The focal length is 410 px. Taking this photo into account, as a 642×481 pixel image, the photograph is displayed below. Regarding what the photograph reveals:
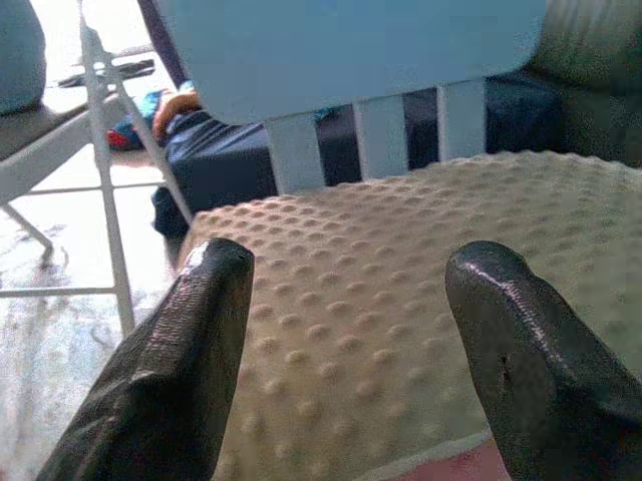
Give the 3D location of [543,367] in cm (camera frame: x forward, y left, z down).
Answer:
(6.2, -3.3, 1.9)

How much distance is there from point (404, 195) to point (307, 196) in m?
0.084

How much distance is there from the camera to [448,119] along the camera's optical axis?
41.1cm

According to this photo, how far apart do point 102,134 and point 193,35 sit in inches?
13.74

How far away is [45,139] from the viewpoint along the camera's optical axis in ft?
1.669

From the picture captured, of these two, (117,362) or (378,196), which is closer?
(117,362)

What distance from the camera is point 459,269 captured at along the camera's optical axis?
0.098 m

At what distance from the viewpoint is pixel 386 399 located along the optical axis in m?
0.177

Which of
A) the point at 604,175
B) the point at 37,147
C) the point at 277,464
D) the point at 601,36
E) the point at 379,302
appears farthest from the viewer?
the point at 601,36

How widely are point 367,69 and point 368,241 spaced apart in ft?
0.578

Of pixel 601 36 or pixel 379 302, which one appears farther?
pixel 601 36

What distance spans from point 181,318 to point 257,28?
12.40 inches

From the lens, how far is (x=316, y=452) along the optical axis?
165mm

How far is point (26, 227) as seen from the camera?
0.933 m

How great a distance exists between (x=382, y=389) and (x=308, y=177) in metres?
0.246

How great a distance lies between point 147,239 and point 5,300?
12.41 inches

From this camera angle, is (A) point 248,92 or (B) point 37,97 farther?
(B) point 37,97

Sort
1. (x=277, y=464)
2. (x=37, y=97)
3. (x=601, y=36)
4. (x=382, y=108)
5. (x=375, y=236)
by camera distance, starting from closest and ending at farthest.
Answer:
(x=277, y=464) → (x=375, y=236) → (x=382, y=108) → (x=37, y=97) → (x=601, y=36)

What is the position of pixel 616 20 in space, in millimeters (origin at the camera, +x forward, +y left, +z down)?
(781, -548, -416)

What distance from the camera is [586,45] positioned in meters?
0.839

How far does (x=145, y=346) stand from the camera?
61 mm

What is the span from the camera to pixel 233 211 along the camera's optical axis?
34.9cm

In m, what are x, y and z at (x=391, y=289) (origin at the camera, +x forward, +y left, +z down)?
(0.227, -0.036, 0.027)
